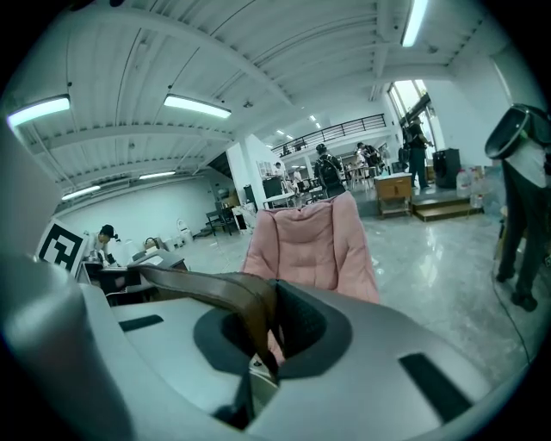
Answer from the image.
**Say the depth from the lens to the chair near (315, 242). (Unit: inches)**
28.3 in

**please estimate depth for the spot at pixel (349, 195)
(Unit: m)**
0.647 m

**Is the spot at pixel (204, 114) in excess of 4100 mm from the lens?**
nope

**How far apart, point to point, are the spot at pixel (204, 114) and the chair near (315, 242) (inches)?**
121.1 in

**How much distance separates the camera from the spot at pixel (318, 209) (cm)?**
73.2 cm

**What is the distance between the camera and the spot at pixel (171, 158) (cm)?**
316.6 cm

